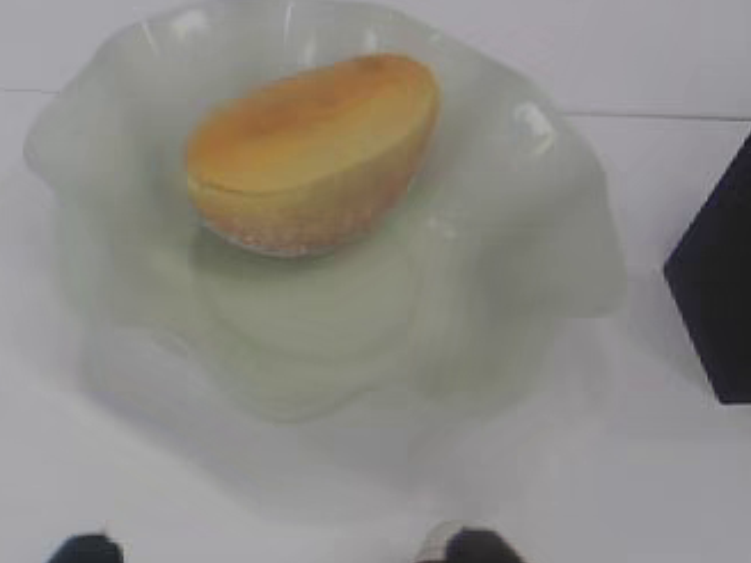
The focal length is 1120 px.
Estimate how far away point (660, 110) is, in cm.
55.2
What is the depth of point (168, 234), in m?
0.45
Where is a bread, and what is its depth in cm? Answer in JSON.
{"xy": [294, 170], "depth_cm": 40.3}
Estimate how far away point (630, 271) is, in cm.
47.9
